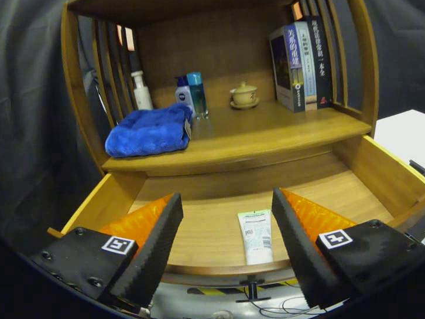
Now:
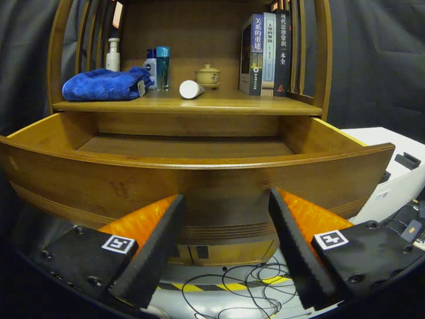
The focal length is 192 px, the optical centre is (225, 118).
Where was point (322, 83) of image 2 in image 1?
[370, 97]
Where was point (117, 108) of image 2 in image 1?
[177, 165]
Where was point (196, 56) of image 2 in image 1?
[227, 73]
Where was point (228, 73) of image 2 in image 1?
[263, 86]
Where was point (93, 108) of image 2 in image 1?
[150, 167]
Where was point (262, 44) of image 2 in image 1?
[299, 58]
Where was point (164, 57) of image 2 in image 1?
[198, 85]
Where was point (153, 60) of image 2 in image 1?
[186, 88]
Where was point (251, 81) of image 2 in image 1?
[294, 98]
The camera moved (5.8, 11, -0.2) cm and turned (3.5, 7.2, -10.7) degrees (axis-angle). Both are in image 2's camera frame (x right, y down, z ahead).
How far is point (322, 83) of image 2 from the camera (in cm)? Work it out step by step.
Same point in image 1: (370, 97)
Lens distortion: too large to triangulate
Depth by eye ~ 32.5 cm
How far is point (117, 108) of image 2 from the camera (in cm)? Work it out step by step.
Same point in image 1: (177, 165)
Lens distortion: too large to triangulate
Depth by eye ~ 30.6 cm
